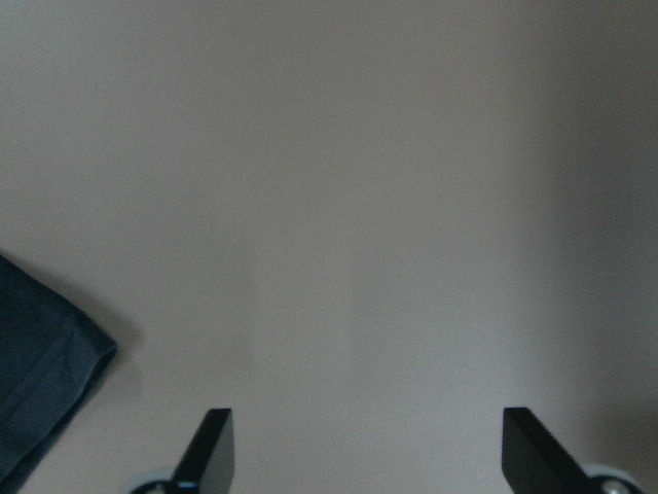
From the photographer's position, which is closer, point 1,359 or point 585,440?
point 1,359

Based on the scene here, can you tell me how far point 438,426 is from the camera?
236 mm

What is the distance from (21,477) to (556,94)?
1.067ft

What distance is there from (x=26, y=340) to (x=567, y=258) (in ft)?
0.873

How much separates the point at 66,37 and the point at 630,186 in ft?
1.026

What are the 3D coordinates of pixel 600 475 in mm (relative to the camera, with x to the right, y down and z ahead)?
(59, 51, 104)

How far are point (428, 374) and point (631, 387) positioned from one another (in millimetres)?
112

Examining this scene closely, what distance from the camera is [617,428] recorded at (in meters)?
0.247

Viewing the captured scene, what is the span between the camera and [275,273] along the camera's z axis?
0.772 feet

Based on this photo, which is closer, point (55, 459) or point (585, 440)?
point (55, 459)

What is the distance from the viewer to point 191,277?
0.230 metres

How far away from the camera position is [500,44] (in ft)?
0.872

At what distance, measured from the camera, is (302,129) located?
247 mm

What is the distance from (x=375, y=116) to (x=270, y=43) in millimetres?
67

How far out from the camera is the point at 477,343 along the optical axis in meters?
0.244

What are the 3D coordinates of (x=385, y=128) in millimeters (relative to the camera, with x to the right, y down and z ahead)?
(29, -62, 252)

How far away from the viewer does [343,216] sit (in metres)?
0.243

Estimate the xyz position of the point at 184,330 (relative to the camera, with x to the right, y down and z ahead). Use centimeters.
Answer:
(-6.9, 4.1, 22.6)

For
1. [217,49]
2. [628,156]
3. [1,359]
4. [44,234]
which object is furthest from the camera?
[628,156]

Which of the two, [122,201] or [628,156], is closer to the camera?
[122,201]

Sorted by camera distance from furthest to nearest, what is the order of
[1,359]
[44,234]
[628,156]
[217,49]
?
[628,156] → [217,49] → [44,234] → [1,359]

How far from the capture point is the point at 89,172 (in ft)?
0.758

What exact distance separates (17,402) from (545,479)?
206 mm
